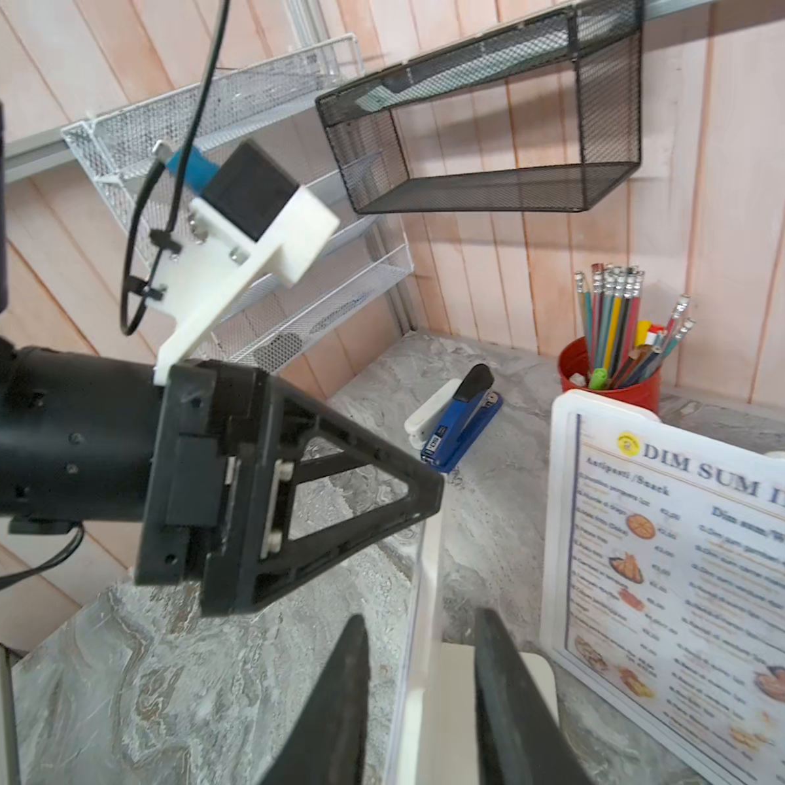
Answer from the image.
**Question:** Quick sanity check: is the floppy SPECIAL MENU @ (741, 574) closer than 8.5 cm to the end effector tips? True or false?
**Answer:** false

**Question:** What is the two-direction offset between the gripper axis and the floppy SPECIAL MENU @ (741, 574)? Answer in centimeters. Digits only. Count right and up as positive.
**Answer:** 16.1, -9.3

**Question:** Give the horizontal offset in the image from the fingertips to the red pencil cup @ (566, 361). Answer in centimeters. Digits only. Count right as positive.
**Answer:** 14.7

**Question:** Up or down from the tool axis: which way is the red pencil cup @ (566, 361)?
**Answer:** down

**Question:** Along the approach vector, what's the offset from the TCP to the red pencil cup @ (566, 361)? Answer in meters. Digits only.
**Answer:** 0.372

